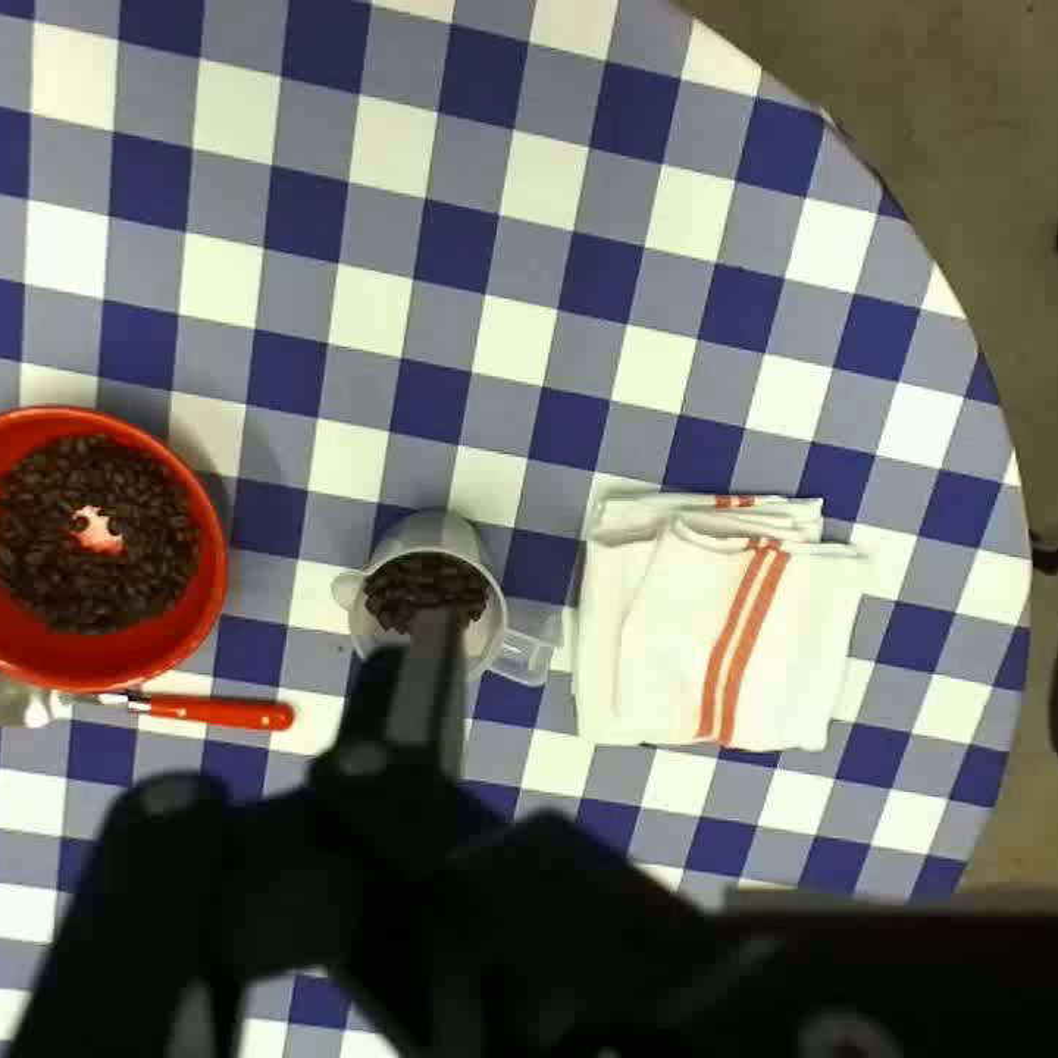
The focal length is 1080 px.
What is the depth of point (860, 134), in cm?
132.3
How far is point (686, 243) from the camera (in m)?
0.59
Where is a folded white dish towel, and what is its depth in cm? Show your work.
Location: (722, 632)
Endpoints: (575, 611), (849, 632)
Size in pixels = √((849 - 575)² + (632 - 611)²) = 275 px
Actual size ≈ 17.1 cm
Depth = focal length × actual size / size in pixels = 1080 × 17.1 / 275 = 67.2 cm
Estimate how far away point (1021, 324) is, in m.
1.42
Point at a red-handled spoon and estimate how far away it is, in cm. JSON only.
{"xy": [197, 710], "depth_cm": 65.9}
